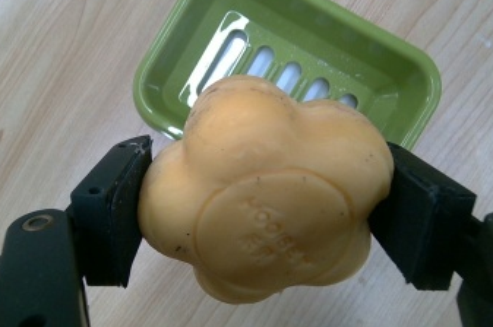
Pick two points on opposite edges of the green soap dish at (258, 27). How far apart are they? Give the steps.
Actual size ≈ 13.0 cm
Edge pixels: (147, 54), (435, 67)
Size in the image = √((435 - 147)² + (67 - 54)²) = 288 px
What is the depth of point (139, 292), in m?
0.18
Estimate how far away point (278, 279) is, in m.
0.07
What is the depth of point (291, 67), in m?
0.17
